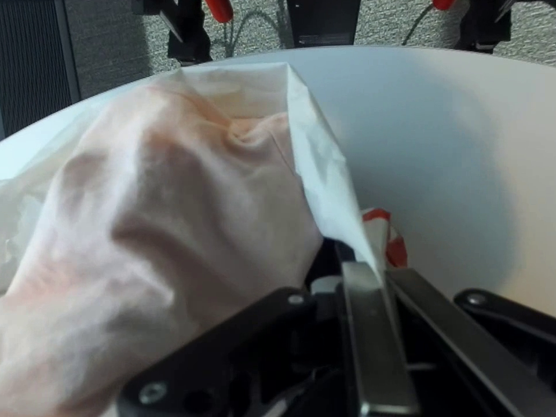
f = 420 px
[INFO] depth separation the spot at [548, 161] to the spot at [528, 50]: 662 mm.
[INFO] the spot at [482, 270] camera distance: 270 mm.
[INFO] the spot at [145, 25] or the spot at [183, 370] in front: The spot at [183, 370].
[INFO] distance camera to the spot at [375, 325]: 99 mm.
